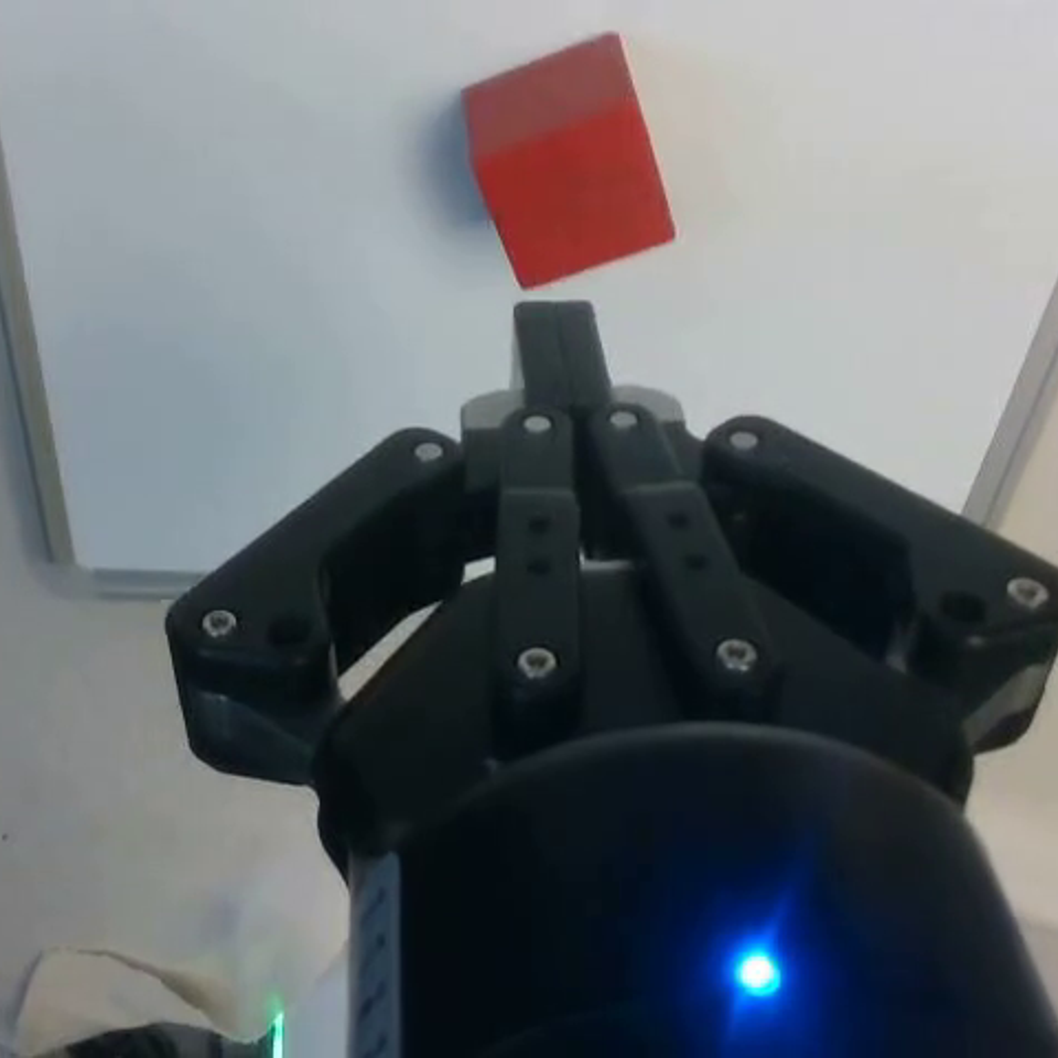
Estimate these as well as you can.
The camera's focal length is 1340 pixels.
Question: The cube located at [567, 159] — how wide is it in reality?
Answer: Close to 4.9 centimetres.

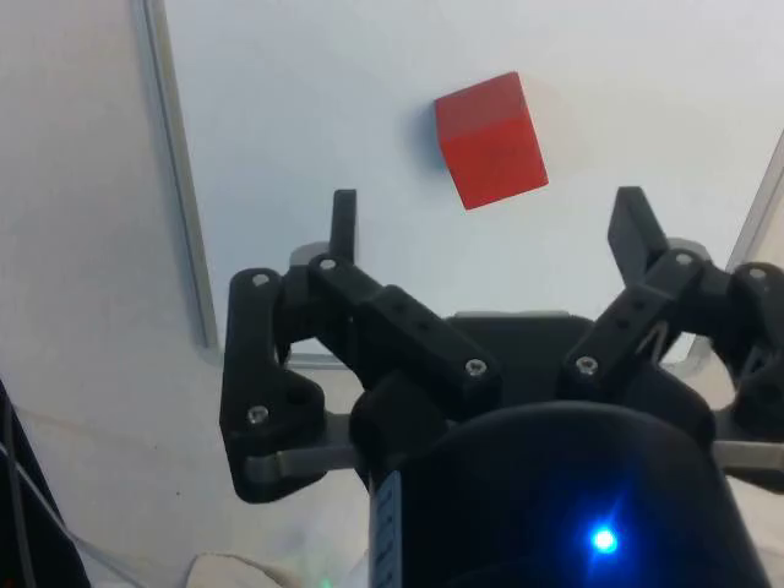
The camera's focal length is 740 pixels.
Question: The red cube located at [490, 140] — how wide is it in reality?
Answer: Close to 4.9 centimetres.

